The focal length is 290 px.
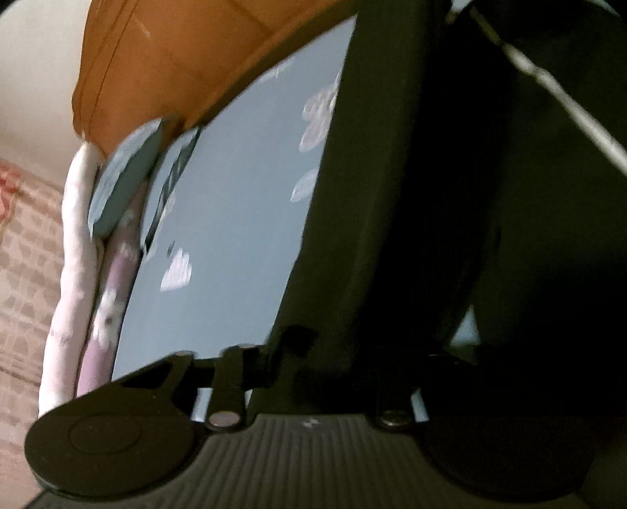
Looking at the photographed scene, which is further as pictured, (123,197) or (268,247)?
(123,197)

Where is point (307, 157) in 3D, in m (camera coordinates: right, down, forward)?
(-0.003, -0.121, 0.317)

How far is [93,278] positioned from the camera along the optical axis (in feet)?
2.111

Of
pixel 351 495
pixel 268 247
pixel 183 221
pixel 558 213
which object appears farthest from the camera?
pixel 183 221

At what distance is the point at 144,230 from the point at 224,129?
36.5 centimetres

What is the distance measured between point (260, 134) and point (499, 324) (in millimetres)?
448

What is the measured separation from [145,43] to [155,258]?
0.640 meters

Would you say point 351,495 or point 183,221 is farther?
point 183,221

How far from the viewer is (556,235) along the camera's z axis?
10.8cm

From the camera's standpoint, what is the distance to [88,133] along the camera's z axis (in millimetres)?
1014

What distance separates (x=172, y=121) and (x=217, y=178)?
529 millimetres

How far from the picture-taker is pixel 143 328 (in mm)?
501

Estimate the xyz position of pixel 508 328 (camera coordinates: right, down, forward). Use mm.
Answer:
(98, 32, 116)

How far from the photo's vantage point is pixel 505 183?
137 millimetres

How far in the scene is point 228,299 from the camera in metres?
0.309

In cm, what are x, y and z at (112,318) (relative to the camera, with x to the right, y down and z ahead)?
(-54.2, 15.1, 65.3)

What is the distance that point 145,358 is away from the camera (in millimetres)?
438

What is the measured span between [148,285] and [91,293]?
25.0 cm

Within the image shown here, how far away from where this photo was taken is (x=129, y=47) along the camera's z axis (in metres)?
0.569

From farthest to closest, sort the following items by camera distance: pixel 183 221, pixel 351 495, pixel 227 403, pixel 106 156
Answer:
pixel 106 156
pixel 183 221
pixel 227 403
pixel 351 495

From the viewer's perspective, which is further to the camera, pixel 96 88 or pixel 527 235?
pixel 96 88

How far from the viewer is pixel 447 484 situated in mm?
35

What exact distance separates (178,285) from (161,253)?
0.203 m
